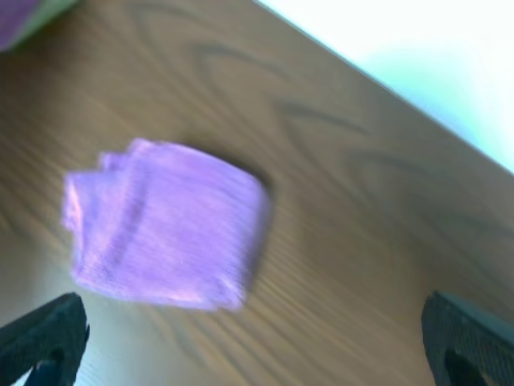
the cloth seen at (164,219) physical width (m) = 0.176
